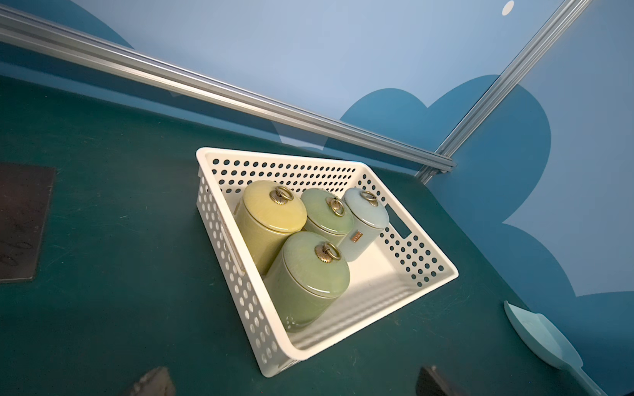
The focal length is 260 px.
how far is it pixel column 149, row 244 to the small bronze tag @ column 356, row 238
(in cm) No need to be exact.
Around 27 centimetres.
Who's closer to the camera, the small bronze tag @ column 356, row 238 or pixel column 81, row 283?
Pixel column 81, row 283.
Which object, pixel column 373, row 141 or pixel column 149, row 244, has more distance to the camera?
Pixel column 373, row 141.
